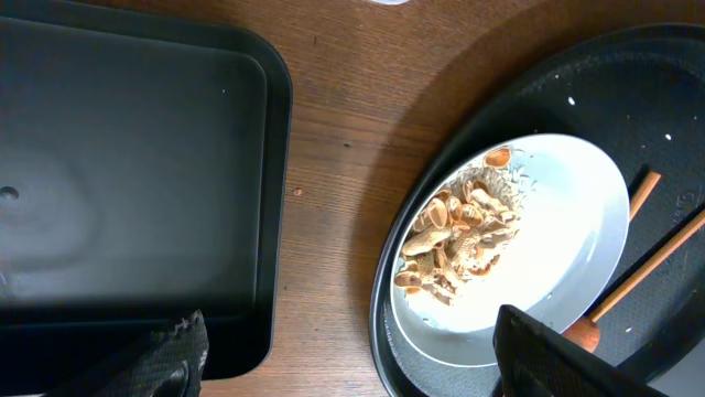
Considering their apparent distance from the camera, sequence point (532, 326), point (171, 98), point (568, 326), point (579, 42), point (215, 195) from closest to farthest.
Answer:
point (532, 326) → point (171, 98) → point (215, 195) → point (579, 42) → point (568, 326)

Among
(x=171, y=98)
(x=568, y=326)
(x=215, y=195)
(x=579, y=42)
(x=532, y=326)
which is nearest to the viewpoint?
(x=532, y=326)

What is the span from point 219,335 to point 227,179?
0.098m

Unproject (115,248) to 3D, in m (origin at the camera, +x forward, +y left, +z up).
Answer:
(0.200, 0.135, -0.028)

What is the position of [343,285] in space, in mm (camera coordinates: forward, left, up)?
(251, 8, -60)

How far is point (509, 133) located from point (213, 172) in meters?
0.185

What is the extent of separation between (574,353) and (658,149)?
288 mm

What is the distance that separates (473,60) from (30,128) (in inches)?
9.31

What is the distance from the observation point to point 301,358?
26.7 cm

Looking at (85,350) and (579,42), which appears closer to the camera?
(85,350)

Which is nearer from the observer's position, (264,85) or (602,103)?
(264,85)

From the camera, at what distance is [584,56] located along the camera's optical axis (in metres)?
0.220

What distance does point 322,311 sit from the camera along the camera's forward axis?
255mm

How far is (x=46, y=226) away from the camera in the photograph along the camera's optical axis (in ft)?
0.613

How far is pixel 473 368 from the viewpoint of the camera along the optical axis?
31.4cm

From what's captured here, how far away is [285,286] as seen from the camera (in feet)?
0.789

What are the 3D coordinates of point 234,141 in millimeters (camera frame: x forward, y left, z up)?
(196, 66, 32)

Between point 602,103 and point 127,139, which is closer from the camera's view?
point 127,139

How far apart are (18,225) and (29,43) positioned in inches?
3.60

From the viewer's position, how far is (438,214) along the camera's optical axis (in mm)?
219

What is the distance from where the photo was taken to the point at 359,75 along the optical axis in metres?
0.202

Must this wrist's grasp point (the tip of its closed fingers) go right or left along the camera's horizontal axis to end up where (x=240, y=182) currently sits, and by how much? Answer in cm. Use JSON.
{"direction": "left", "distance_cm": 6.4}

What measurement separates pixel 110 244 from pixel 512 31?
0.867ft

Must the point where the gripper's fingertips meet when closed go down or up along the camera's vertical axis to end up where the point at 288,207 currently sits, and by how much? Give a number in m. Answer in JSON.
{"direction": "up", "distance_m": 0.029}

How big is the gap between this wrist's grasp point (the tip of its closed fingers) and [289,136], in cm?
11.9

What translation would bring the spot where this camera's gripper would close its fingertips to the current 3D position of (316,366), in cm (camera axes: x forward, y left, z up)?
(17.9, 2.8, -9.4)

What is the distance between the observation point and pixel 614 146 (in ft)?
0.850
